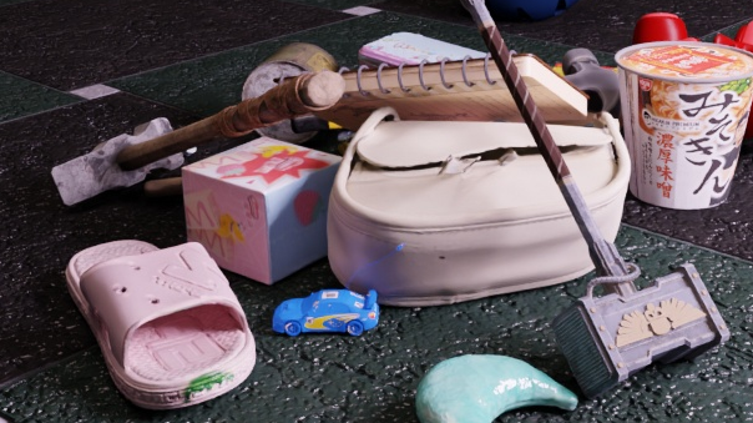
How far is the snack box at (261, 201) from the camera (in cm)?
90.3
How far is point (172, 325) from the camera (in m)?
0.755
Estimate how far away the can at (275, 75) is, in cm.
117.5
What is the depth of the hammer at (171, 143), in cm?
94.1
